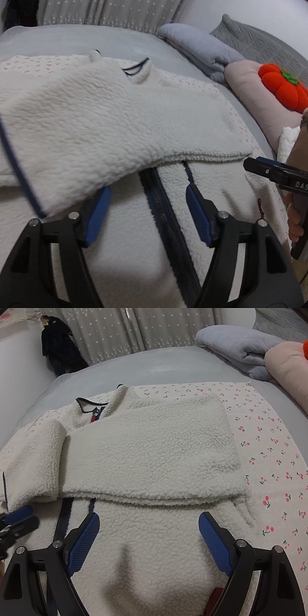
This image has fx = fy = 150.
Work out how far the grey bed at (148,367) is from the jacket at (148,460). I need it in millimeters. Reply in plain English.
The distance separating the grey bed at (148,367) and the jacket at (148,460) is roughly 614 mm.
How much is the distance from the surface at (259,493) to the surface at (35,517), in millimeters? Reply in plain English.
Between the surface at (259,493) and the surface at (35,517), the distance is 358 mm.
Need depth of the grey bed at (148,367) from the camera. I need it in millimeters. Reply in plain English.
The z-distance from the camera to the grey bed at (148,367) is 604 mm.
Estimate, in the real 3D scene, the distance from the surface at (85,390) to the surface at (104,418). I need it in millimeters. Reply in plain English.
As the crow flies, the surface at (85,390) to the surface at (104,418) is 454 mm.
